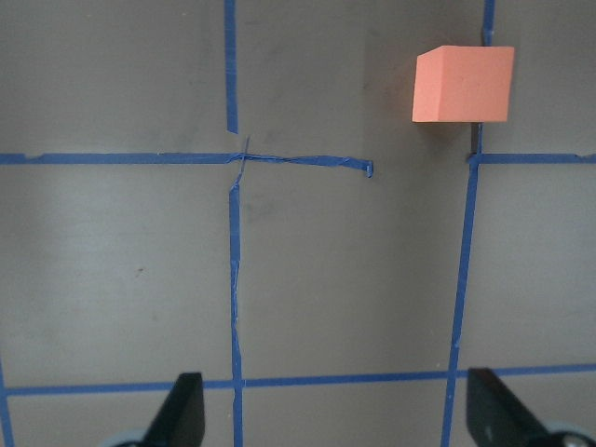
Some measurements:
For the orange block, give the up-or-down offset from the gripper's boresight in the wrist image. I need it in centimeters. up 15.1 cm
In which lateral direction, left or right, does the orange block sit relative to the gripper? right
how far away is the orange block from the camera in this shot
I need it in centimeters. 35.0 cm
